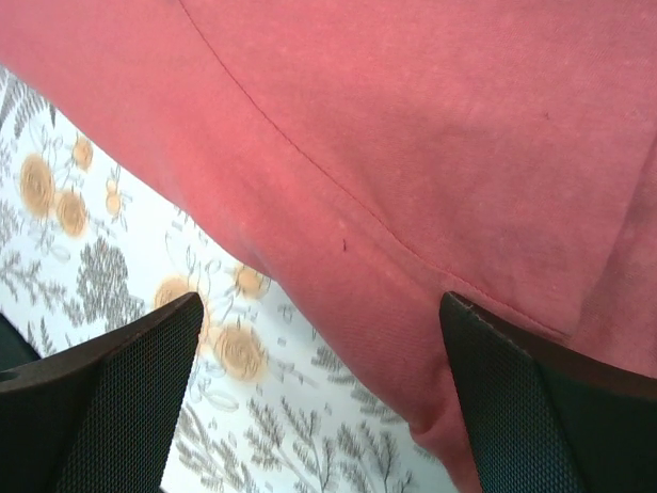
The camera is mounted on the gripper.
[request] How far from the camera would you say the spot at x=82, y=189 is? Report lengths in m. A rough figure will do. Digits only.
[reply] 0.25
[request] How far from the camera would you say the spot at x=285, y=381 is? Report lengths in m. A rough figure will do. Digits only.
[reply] 0.19
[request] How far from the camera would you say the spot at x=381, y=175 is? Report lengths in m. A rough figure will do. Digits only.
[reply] 0.16
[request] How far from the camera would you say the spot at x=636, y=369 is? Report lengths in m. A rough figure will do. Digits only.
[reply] 0.13
